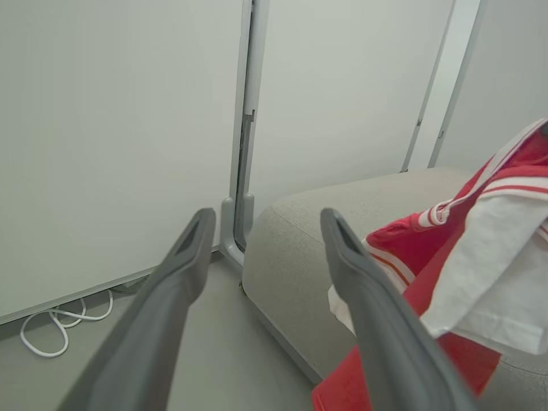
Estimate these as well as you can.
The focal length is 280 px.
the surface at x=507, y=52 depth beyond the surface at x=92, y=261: 40.3 centimetres
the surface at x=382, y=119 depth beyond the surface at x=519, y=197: 101.7 centimetres
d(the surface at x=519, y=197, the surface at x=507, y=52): 134.9 centimetres
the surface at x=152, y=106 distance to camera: 59.9 centimetres
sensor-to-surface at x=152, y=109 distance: 60.2 centimetres
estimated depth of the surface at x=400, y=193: 66.0 centimetres
